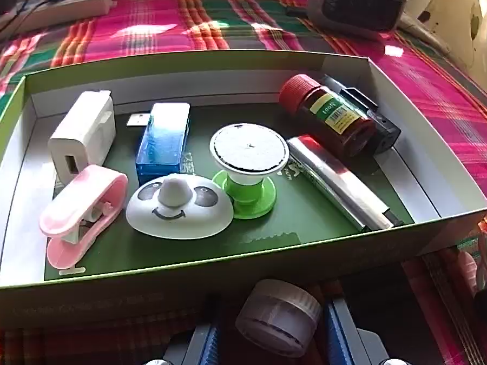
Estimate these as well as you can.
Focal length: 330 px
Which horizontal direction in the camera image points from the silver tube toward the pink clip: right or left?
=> left
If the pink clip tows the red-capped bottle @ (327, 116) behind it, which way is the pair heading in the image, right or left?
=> left
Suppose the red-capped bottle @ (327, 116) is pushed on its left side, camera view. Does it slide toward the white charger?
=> no
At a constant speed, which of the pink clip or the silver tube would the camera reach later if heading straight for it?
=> the silver tube
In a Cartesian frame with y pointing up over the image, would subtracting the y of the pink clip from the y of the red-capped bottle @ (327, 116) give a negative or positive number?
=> positive
